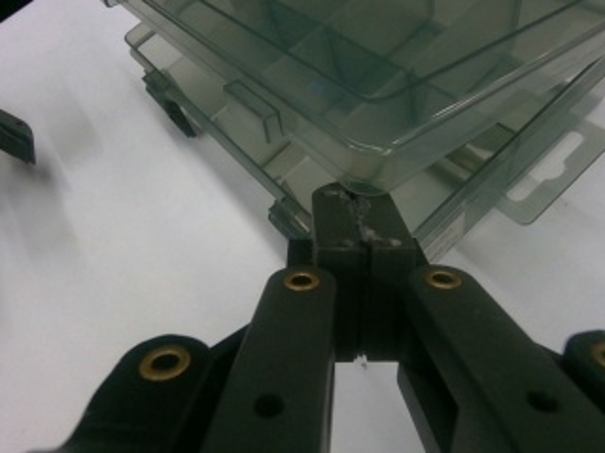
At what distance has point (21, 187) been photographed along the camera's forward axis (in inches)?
10.20

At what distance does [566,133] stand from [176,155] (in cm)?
18.3

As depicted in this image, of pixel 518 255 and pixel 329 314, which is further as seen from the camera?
pixel 518 255

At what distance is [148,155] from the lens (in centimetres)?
23.5

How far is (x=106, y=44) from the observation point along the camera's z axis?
0.31 meters

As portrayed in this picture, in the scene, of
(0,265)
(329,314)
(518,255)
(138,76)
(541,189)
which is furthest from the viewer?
(138,76)

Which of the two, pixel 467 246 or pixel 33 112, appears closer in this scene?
pixel 467 246

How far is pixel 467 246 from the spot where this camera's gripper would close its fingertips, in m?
0.07

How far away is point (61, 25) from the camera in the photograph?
34.8 centimetres

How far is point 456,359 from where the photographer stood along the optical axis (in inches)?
2.25

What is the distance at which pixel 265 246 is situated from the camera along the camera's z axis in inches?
7.17

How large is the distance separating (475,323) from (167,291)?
153 mm

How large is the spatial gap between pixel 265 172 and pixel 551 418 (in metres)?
0.12

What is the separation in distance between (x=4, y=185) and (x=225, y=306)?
7.53 inches

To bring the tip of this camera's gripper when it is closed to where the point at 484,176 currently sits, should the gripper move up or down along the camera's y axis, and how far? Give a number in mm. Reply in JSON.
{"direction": "up", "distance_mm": 24}

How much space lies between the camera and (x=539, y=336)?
133mm

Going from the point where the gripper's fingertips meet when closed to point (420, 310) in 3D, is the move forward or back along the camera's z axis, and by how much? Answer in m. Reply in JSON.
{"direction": "back", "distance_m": 0.042}

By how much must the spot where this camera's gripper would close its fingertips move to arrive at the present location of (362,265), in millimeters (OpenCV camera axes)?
(-1, -1, -30)

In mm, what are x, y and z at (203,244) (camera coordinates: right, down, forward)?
(-46, 8, 194)

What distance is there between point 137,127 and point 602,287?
0.25 meters

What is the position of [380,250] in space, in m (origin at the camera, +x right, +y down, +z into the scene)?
(0.015, 0.005, 0.079)

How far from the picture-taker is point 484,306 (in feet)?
0.22

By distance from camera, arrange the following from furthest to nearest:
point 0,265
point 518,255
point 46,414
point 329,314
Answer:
1. point 0,265
2. point 46,414
3. point 518,255
4. point 329,314

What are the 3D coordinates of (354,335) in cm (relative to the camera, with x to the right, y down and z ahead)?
(1.1, 2.3, 8.7)

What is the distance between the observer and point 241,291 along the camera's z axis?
0.17 meters

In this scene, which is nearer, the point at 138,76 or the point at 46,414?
the point at 46,414

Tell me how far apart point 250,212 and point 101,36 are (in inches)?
8.95
